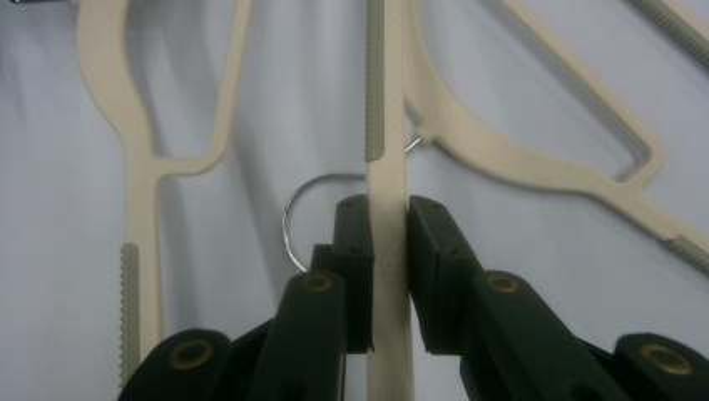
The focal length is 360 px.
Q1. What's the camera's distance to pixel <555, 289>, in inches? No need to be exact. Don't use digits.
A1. Six inches

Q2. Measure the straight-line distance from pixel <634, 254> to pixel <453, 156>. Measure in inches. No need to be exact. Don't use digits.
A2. Three inches

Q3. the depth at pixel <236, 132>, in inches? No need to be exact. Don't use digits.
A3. Seven inches

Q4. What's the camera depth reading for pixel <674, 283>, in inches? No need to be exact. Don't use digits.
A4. Six inches

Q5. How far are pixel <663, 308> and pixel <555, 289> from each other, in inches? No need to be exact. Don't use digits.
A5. Two inches

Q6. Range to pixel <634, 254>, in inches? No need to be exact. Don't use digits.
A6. Six inches

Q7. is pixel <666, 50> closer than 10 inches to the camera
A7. Yes

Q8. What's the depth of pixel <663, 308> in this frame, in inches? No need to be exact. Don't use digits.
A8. Six inches

